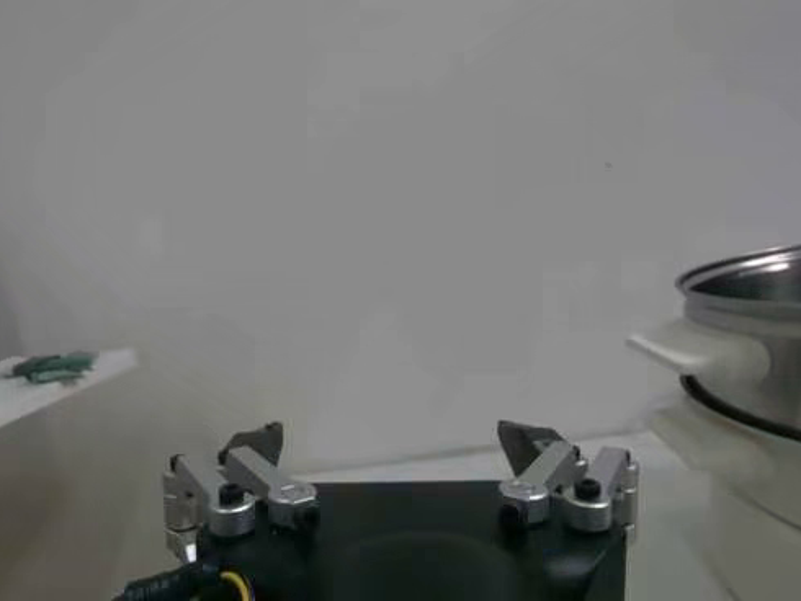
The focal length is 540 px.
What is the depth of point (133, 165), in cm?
70.1
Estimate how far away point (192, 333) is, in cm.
72.7
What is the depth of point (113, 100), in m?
0.691
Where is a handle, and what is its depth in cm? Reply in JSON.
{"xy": [698, 351], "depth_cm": 31.2}
